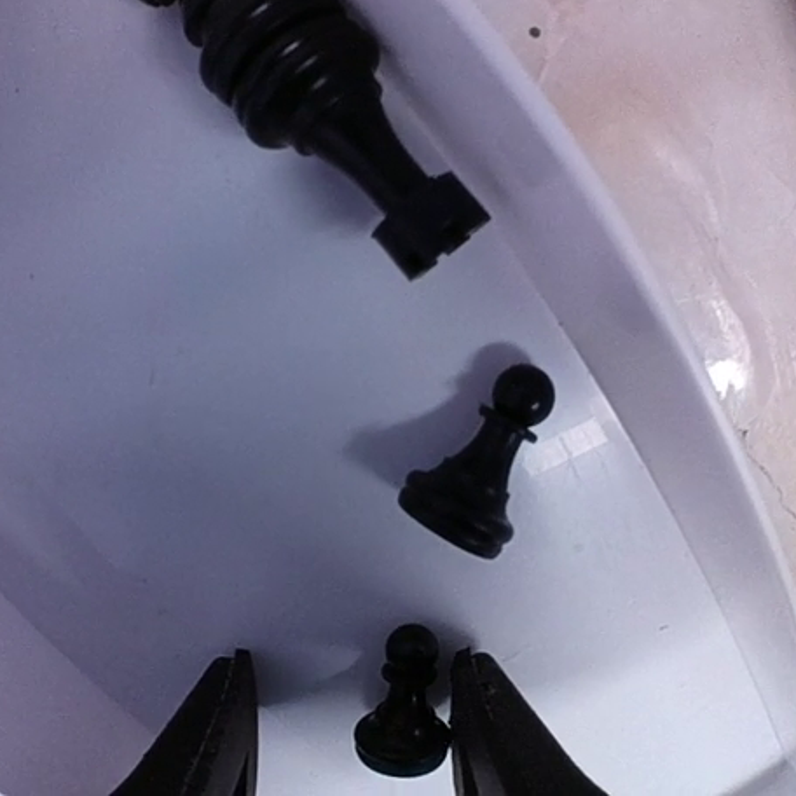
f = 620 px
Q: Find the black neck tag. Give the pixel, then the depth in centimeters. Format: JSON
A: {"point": null, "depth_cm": null}
Q: Shift the hand to face the upright black pawn seen at column 404, row 720: how much over and up or down, in centimeters? Format: JSON Count left and up as positive.
A: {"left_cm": -0.9, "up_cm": -0.3}
Q: Point to a white tray. Format: JSON
A: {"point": [46, 360]}
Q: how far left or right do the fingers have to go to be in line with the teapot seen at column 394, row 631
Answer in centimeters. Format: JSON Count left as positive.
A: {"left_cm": null}
